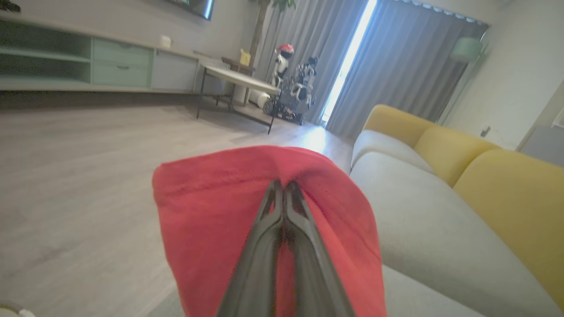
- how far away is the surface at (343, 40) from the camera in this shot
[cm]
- 326 centimetres.
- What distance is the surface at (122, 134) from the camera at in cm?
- 128 centimetres.
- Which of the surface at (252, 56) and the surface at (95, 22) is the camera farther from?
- The surface at (252, 56).
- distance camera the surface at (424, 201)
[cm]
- 81 centimetres.
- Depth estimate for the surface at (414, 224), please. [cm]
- 62 centimetres.
